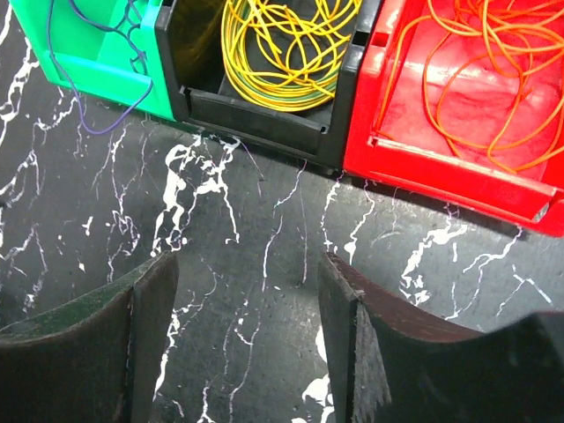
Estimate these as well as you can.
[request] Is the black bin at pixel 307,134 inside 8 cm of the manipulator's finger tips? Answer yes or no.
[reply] No.
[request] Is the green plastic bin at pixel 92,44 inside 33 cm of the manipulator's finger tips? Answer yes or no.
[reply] Yes.
